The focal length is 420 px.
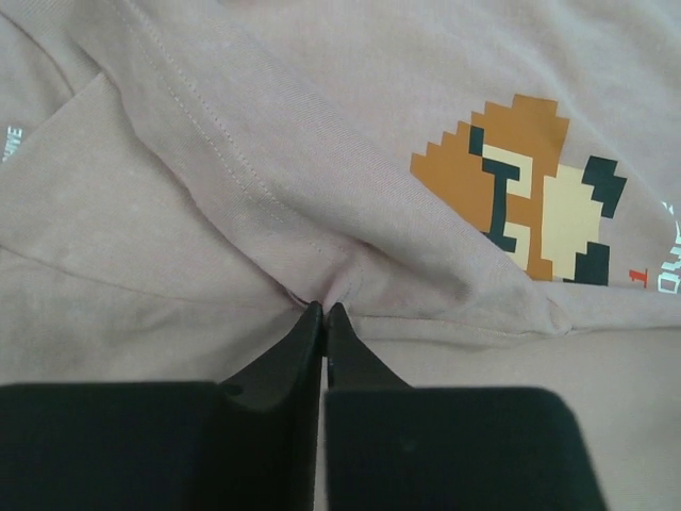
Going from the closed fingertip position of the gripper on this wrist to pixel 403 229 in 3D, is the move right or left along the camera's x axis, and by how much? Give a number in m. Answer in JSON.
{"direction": "right", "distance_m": 0.028}

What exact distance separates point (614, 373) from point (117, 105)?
0.802 feet

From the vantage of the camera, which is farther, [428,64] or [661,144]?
[661,144]

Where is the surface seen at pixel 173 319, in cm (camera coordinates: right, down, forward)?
(-6.0, 2.1, 14.7)

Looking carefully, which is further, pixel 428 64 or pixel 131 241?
pixel 428 64

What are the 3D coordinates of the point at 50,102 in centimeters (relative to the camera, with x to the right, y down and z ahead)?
(-10.1, -5.4, 14.2)

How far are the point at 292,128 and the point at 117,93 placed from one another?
0.07 meters

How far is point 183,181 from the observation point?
5.72 inches

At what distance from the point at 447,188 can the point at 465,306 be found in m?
0.05

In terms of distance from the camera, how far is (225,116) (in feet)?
0.45

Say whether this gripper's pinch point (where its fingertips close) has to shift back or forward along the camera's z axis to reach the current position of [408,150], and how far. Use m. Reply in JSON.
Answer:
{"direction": "forward", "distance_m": 0.029}

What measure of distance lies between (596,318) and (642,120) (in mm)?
113

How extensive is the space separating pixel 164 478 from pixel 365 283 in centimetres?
13.2

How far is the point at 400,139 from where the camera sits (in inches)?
6.98

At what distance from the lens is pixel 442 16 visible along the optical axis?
0.19 m

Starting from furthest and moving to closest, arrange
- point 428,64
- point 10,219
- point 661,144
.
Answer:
point 661,144 > point 428,64 > point 10,219

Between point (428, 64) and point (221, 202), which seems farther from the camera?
point (428, 64)

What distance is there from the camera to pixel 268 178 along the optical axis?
14.0 cm

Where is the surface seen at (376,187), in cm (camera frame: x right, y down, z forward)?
(1.2, -2.6, 14.9)

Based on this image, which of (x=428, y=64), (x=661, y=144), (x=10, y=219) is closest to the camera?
(x=10, y=219)

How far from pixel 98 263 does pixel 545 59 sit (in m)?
0.22

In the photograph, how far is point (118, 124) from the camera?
14.8cm

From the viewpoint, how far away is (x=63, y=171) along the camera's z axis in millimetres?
141

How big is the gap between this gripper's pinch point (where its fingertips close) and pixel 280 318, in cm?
1.9

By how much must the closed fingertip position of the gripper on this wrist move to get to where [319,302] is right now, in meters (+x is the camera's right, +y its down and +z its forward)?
(-0.003, -0.003, 0.008)

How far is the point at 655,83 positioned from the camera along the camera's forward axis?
0.737ft

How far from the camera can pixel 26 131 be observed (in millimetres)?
139
